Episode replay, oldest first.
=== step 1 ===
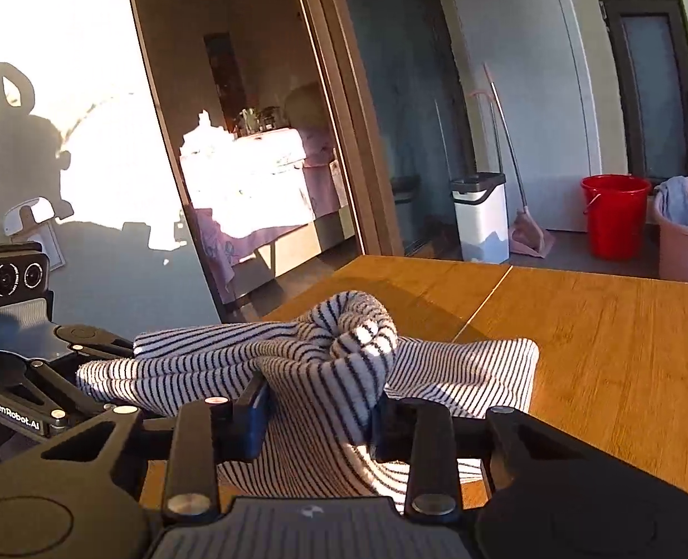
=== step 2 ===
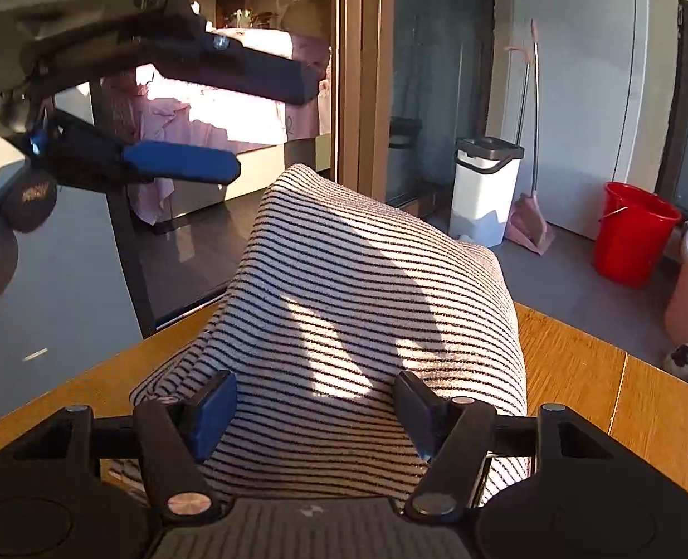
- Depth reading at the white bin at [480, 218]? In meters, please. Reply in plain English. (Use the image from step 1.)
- The white bin at [480, 218] sits about 1.68 m away.
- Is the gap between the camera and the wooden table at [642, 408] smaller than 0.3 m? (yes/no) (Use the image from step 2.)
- yes
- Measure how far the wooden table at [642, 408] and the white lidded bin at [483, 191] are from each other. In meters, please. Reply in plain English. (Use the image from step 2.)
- They're about 1.26 m apart.
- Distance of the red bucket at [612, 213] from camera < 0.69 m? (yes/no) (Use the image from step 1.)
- no
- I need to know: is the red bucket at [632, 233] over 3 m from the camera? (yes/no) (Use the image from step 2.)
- no
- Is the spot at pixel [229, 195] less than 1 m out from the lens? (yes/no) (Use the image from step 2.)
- no
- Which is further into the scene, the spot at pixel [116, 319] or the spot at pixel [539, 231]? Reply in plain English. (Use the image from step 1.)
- The spot at pixel [539, 231] is the farther one.
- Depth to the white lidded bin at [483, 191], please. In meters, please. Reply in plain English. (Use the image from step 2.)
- It's roughly 1.37 m from the lens.
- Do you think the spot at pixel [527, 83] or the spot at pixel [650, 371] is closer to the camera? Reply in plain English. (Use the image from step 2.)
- The spot at pixel [650, 371] is nearer the lens.
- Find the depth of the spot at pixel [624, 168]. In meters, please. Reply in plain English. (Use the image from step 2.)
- Looks like 1.44 m.
